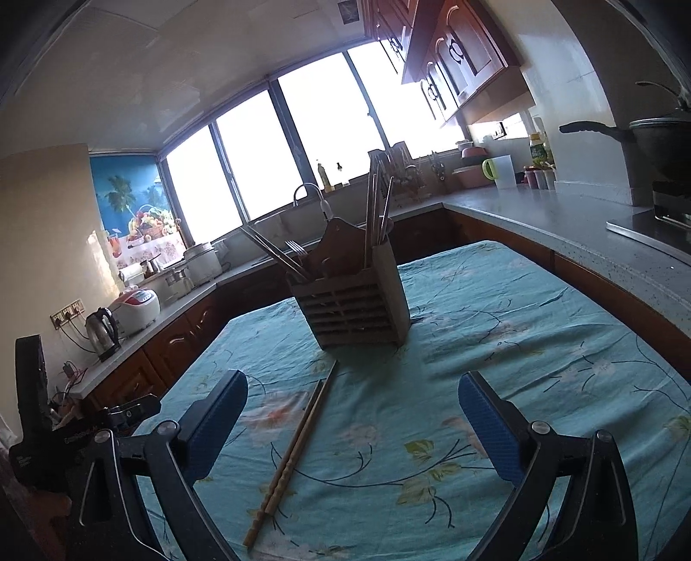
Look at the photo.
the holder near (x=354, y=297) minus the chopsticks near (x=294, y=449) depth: 11.8 centimeters.
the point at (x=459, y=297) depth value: 40.9 centimeters.
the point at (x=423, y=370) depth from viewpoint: 29.1 centimeters.
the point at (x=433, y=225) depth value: 127.0 centimeters.
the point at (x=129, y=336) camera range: 105.0 centimeters.
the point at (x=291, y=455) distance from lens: 22.8 centimeters.
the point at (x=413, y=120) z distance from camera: 167.4 centimeters.
